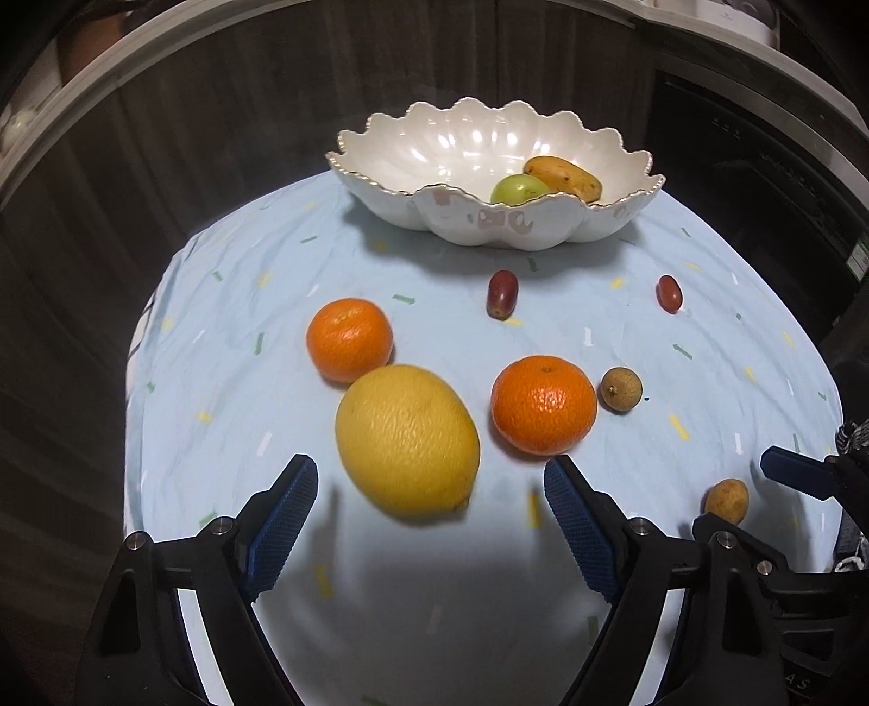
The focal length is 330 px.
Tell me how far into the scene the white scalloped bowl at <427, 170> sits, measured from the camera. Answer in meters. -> 0.305
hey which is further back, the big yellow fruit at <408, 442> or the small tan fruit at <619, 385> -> small tan fruit
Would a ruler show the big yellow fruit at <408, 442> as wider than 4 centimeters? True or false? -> True.
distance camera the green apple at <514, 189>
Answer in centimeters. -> 19.6
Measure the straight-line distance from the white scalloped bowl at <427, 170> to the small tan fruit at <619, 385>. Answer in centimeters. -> 28.5
